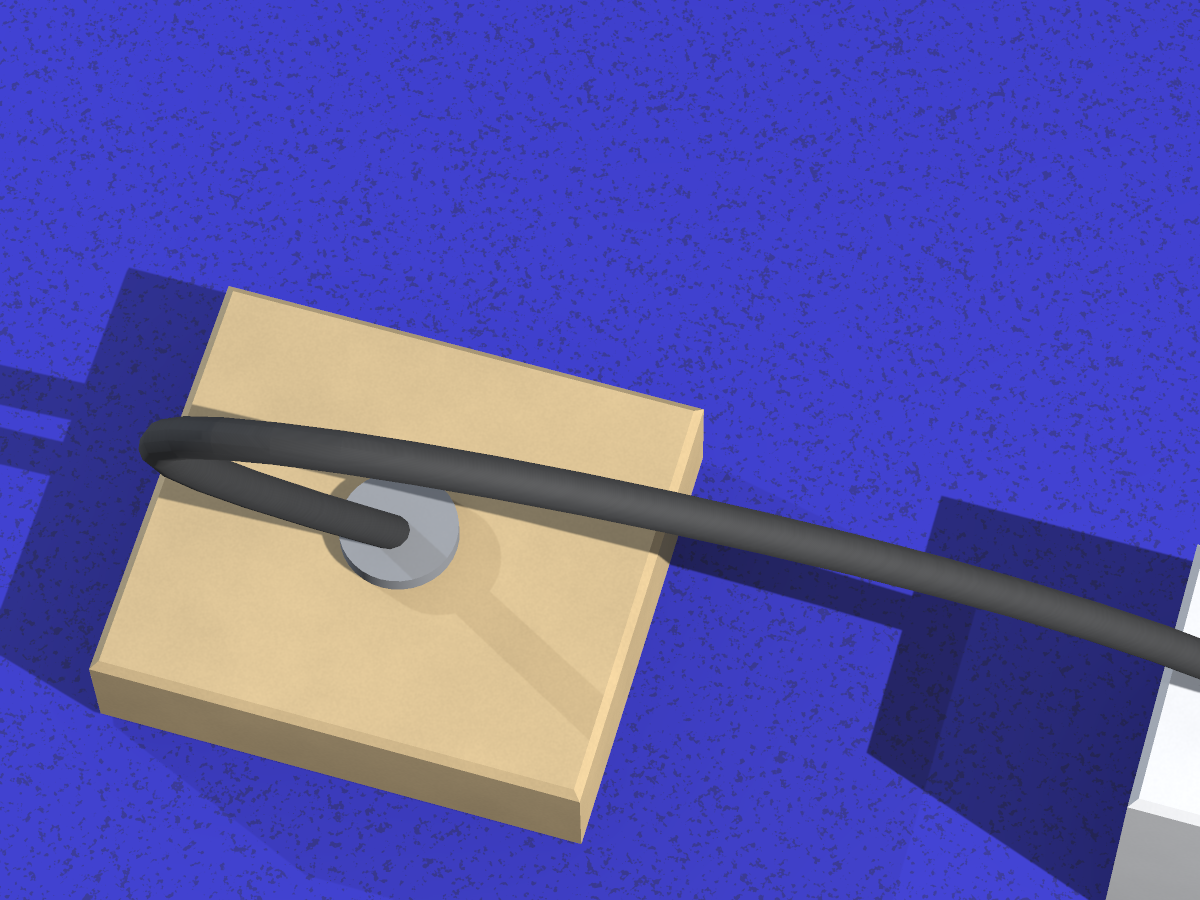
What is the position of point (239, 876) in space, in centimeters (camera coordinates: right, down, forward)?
(-8.7, 10.3, 122.2)

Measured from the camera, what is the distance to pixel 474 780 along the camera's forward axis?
3.951 ft

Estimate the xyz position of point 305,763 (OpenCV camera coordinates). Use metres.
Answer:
(-0.072, 0.076, 1.228)

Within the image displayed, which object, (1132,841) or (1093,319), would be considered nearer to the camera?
(1132,841)

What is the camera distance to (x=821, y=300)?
1.29m

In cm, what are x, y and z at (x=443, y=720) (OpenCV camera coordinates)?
(-3.7, 6.5, 120.4)

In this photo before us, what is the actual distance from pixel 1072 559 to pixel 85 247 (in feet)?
0.87

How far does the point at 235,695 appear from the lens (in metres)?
1.21

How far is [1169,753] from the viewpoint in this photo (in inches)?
45.55

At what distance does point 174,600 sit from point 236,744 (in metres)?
0.04

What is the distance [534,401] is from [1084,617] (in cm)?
19.8

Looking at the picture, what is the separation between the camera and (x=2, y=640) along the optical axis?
124.9cm

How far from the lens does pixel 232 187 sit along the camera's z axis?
130.2cm

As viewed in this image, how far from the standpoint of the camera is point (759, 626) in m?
1.25

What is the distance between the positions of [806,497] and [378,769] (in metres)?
0.13

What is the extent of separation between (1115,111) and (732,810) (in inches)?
8.62

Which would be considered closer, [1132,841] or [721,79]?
[1132,841]

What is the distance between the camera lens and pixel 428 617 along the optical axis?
1215mm

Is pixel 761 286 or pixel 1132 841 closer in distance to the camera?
pixel 1132 841

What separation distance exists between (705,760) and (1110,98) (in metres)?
0.21

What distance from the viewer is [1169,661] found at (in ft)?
3.65
